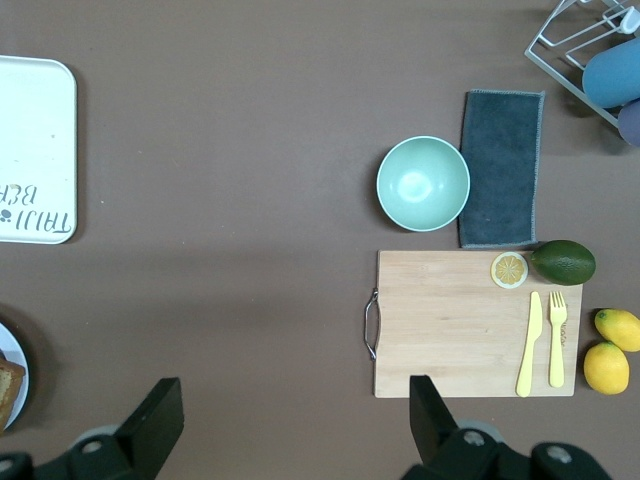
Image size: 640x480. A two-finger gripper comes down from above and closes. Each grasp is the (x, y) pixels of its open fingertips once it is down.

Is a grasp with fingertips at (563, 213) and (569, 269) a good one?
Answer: No

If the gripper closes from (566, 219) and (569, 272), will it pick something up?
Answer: No

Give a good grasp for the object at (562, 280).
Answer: [[550, 289], [566, 233]]

